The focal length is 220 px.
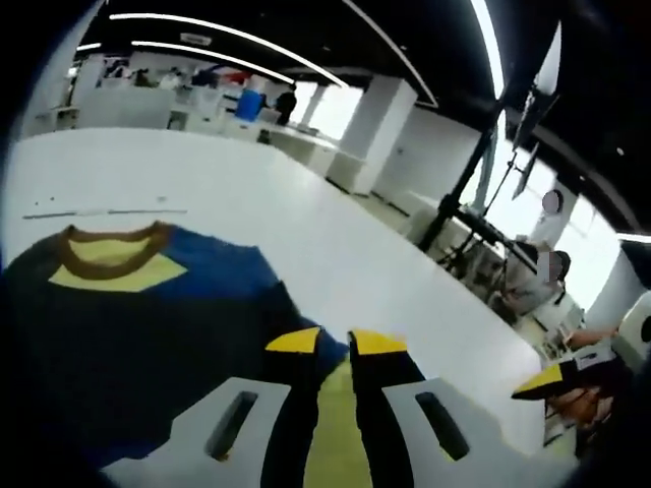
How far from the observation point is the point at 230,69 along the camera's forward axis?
3.894m

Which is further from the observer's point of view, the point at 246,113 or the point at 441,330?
the point at 246,113

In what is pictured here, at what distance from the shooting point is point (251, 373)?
112 mm

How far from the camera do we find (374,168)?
13.635ft

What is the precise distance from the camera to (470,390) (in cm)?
15.8

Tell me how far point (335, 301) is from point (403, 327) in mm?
85

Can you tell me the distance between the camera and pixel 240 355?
0.120 m

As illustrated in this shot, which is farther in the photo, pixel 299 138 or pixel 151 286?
pixel 299 138

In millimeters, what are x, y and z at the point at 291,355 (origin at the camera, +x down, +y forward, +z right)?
(51, 85, -19)

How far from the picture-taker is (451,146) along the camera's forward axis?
12.395 feet

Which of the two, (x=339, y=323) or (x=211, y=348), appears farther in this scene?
(x=339, y=323)

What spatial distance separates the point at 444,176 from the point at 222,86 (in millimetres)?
5784

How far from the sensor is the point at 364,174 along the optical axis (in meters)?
4.083

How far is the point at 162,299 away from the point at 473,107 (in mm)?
4731

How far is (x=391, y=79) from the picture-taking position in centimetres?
331.6

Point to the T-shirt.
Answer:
(152,336)

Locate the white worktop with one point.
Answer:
(336, 253)

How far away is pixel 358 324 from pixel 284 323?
77mm

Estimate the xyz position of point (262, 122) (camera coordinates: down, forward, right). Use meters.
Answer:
(-1.553, 2.438, -0.942)
